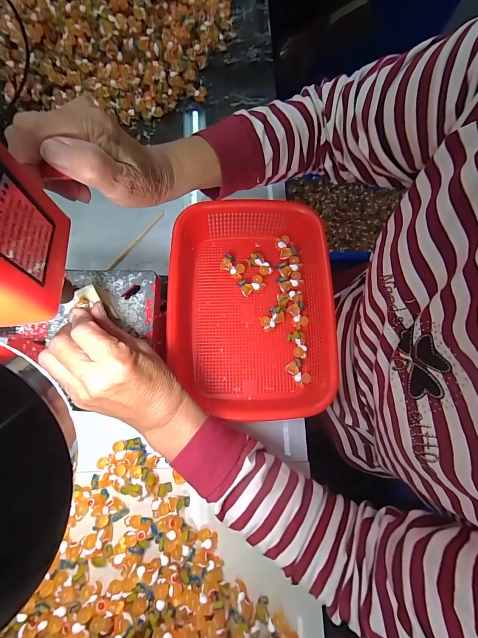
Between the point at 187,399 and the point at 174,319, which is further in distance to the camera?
the point at 174,319

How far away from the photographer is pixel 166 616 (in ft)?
0.972

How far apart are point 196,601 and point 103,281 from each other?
1.058ft

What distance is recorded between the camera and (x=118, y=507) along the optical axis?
0.331 metres

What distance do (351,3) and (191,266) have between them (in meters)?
0.949

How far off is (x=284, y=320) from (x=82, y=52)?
1.674ft

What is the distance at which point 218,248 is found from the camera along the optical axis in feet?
1.364

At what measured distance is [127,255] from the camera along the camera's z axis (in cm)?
41.1

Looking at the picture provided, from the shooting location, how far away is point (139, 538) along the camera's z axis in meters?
0.306

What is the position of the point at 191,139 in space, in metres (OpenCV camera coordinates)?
(-0.042, -0.162, 0.276)

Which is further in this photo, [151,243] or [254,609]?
[151,243]

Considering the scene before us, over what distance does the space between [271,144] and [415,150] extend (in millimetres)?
124

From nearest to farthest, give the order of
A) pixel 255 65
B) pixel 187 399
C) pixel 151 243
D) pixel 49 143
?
pixel 49 143, pixel 187 399, pixel 151 243, pixel 255 65

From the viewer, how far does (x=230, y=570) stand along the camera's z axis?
13.00 inches

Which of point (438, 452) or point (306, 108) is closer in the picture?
point (438, 452)

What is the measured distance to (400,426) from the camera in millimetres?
246

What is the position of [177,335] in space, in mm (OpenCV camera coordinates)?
(-77, 21, 379)

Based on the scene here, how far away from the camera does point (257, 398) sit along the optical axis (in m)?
0.367

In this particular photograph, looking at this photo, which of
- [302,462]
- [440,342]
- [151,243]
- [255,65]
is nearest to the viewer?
[440,342]

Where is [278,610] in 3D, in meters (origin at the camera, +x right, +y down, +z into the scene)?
(0.041, 0.304, 0.319)

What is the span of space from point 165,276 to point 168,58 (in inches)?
13.48

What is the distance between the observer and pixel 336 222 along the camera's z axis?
96.5 cm

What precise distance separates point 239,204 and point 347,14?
0.898 meters
